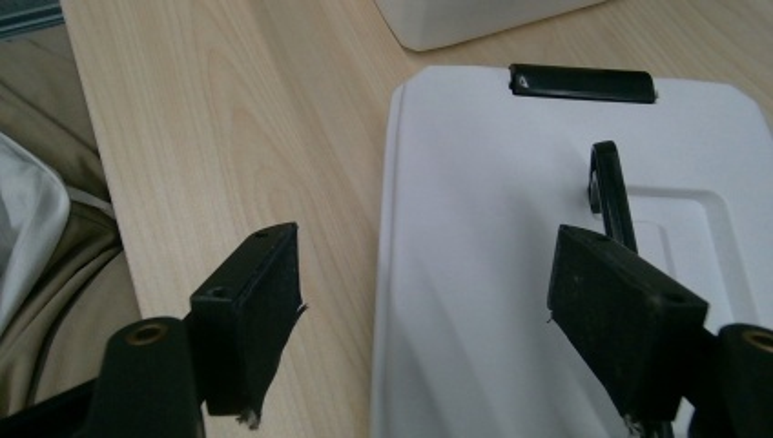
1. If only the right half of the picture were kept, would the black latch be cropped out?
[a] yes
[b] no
b
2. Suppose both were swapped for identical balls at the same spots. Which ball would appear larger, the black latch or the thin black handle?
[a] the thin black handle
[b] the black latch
a
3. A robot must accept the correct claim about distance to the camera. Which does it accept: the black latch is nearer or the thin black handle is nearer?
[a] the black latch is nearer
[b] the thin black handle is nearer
b
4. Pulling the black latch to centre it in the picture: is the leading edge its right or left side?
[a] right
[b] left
b
